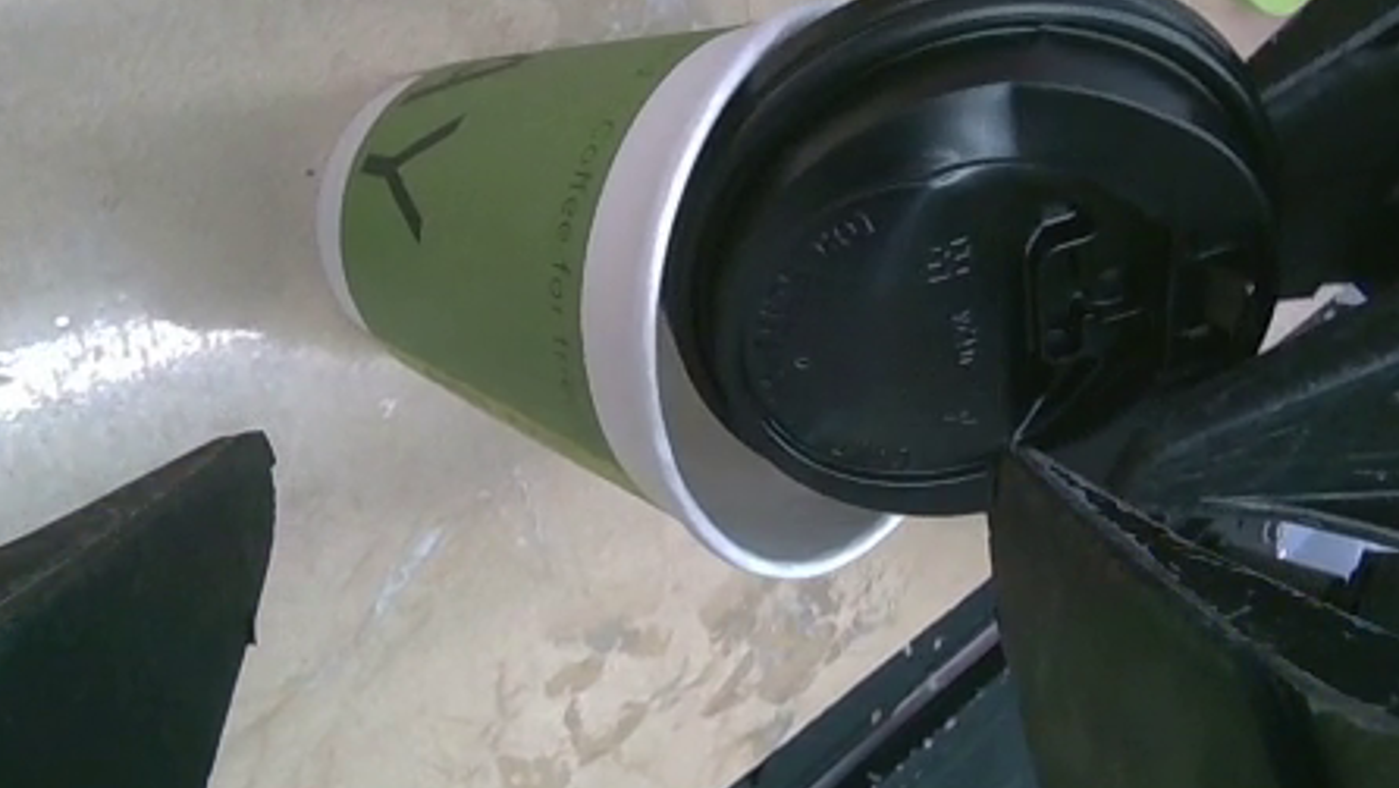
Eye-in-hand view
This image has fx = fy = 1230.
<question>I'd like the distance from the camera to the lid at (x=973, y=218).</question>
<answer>~6.1 inches.</answer>
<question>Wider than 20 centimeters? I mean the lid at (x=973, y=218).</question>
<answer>No.</answer>
